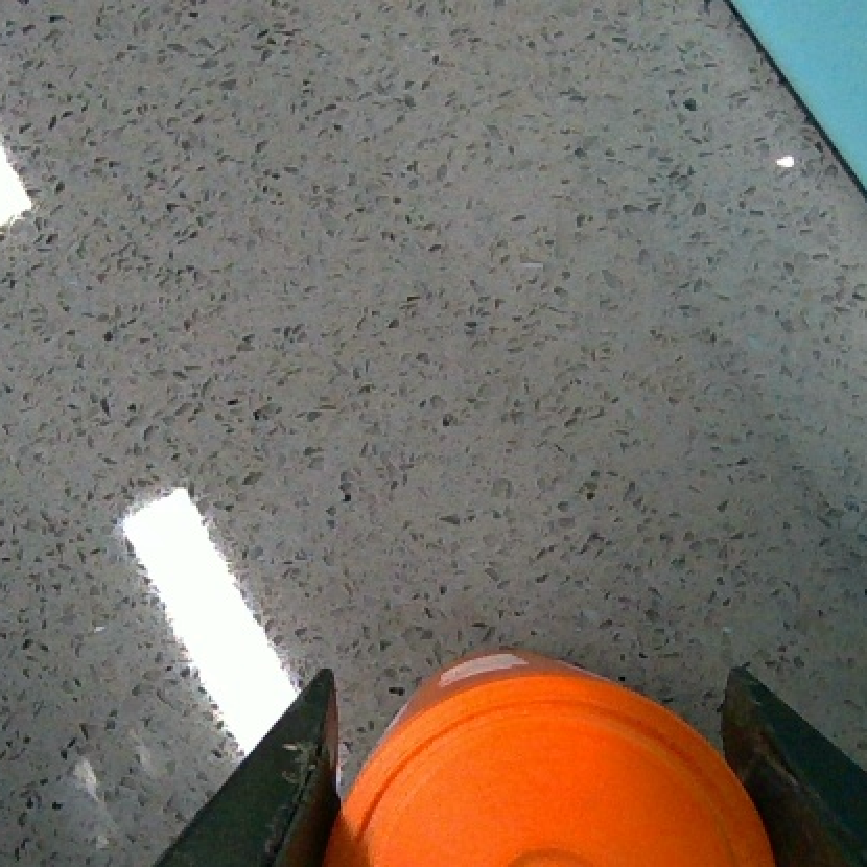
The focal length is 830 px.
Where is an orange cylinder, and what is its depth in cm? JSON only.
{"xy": [552, 857], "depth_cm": 7.7}
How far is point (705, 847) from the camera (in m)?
0.078
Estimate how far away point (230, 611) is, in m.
0.167
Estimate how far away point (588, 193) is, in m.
0.179
